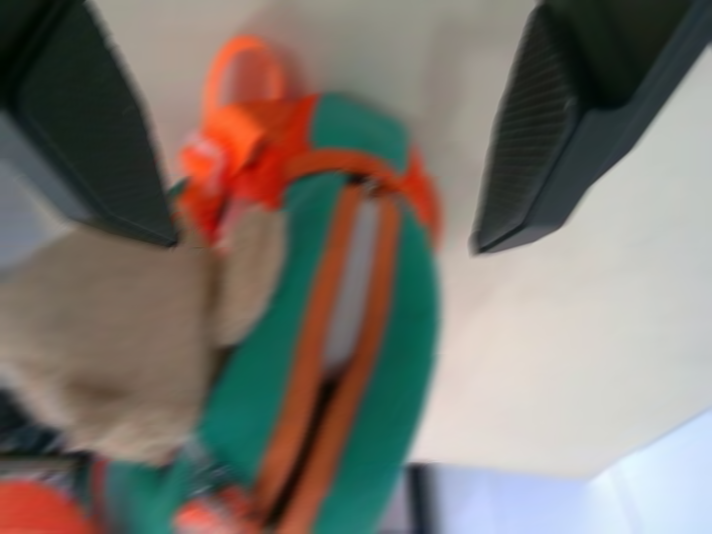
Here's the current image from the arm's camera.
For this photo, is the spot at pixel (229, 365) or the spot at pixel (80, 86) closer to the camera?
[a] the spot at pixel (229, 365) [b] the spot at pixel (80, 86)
b
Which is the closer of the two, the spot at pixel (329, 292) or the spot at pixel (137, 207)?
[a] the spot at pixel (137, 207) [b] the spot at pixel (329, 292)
a
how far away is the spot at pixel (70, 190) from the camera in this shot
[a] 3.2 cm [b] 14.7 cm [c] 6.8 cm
c
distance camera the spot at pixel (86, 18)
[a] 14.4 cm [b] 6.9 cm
b
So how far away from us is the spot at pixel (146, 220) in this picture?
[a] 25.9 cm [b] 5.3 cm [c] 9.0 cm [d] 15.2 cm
c
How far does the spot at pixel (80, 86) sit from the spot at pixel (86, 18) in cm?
1.1 cm
